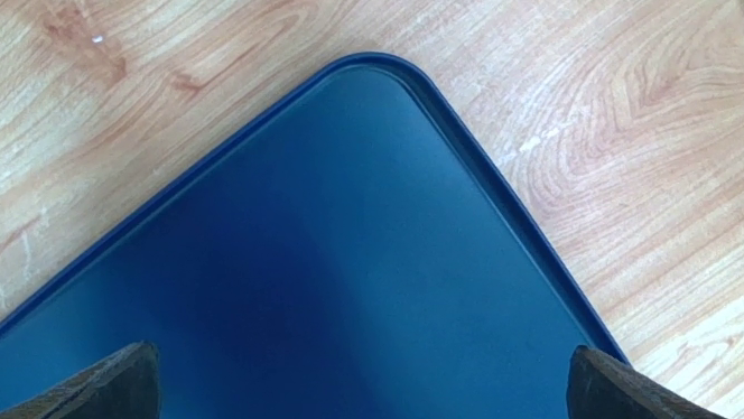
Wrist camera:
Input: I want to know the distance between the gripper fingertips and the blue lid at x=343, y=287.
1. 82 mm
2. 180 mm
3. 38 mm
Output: 1. 82 mm
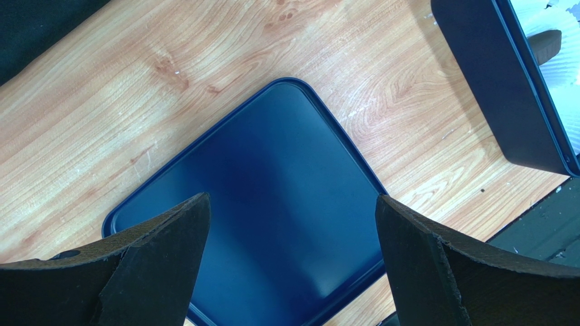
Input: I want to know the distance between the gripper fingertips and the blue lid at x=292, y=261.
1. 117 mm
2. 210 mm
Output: 1. 117 mm
